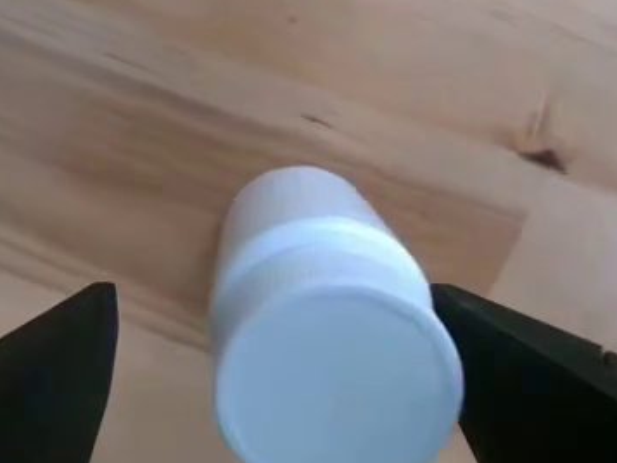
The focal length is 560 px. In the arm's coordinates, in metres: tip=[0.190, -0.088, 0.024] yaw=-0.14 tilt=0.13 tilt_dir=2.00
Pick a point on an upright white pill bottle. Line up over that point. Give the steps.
Upright white pill bottle: pixel (327, 355)
Going straight down, the gripper lands at: (282, 303)
Offset right in the image ≈ 0.005 m
Offset up in the image ≈ 0.010 m (measured in the arm's xy plane; from this camera angle, the point appears below the landing spot)
Image right, in the arm's axes = (cos(yaw), sin(yaw)) = (cos(-0.14), sin(-0.14)) = (0.990, -0.140)
Image up, in the arm's axes = (-sin(yaw), cos(yaw)) = (0.140, 0.990)
Move = offset right × image right + offset up × image up = 0.005 × (0.990, -0.140) + 0.010 × (0.140, 0.990) = (0.006, 0.009) m
Goal = tip + move = (0.190, -0.088) + (0.006, 0.009) = (0.196, -0.079) m
Length of the move = √(0.006² + 0.009²) = 0.011 m
Lined up before moving (within 0.02 m)? 0.011 < 0.02, so yes
